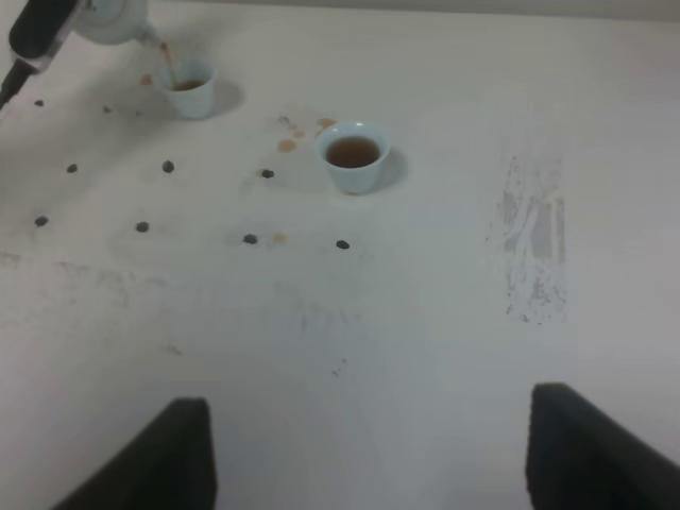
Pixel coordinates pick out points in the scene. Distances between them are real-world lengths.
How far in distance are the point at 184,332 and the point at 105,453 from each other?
0.303 feet

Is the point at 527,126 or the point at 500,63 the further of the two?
the point at 500,63

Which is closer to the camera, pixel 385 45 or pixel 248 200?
pixel 248 200

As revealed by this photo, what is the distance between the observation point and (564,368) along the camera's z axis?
1.344 feet

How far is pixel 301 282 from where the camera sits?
470 millimetres

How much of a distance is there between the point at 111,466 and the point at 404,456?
306 millimetres

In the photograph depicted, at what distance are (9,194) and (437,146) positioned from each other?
36.8cm

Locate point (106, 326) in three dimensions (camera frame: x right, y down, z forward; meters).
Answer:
(-0.165, 0.049, 0.456)

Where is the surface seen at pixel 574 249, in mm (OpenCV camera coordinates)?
(168, -5, 473)

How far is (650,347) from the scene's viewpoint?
415 millimetres

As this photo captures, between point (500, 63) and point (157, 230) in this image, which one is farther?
point (500, 63)

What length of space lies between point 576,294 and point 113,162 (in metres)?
0.40

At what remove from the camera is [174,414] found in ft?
0.35

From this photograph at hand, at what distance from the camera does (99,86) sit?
0.66m

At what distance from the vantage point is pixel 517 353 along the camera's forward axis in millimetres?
419

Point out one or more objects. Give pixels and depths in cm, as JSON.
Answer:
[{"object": "teapot", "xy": [111, 20], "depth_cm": 54.2}]

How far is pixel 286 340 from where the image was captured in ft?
1.44

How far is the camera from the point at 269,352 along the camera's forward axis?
43.2cm
